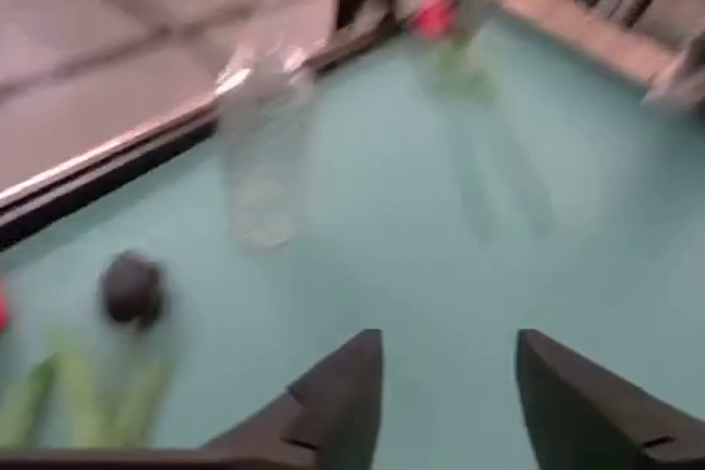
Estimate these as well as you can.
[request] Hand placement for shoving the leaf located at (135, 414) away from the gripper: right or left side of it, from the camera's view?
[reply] Right
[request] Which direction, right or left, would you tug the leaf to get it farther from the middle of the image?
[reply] Left
